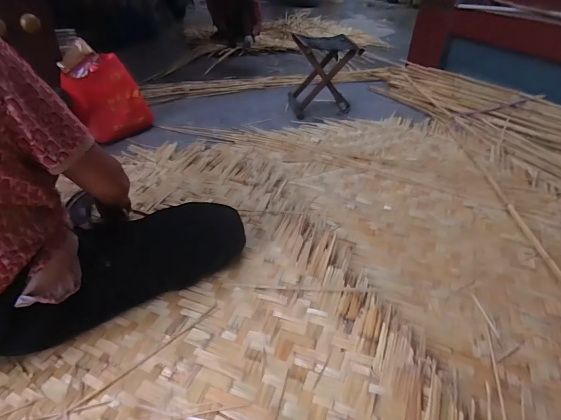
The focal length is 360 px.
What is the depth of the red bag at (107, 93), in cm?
143.3
